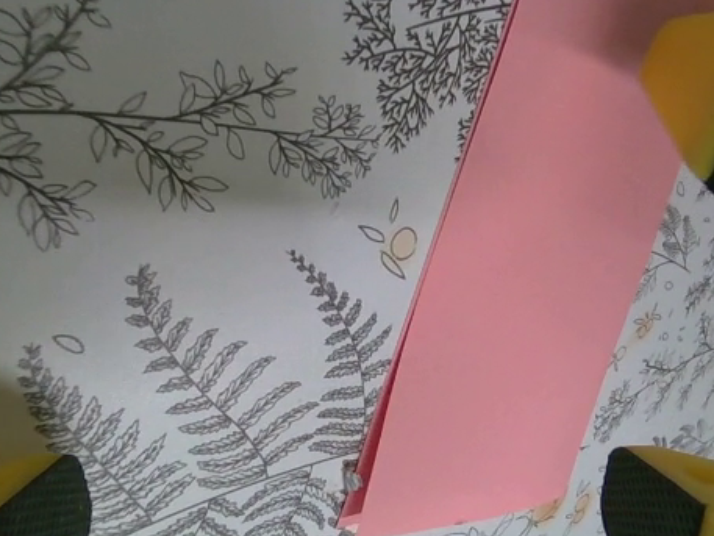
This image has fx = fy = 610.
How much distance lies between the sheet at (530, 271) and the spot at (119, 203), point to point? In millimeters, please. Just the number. 110
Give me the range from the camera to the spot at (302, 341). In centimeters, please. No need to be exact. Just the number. 12
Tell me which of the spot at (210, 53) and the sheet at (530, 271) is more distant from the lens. sheet at (530, 271)
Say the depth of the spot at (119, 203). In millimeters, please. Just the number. 90
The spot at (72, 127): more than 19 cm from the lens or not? nope
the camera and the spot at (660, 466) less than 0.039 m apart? nope
